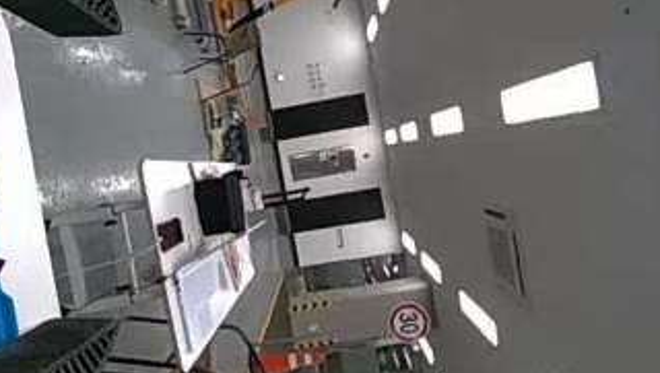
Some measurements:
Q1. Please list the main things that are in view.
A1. Table, round sign, ceiling lights, large white cabinet-like unit, grey floor

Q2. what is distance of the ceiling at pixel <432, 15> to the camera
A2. Approximately 17 ft

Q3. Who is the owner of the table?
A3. The photo cannot show this.

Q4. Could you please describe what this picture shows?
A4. The picture is a sideways view of an industrial-looking indoor space with a cluttered white table, a large white unit with dark panels, a glossy grey floor and a grey ceiling with bright lights.

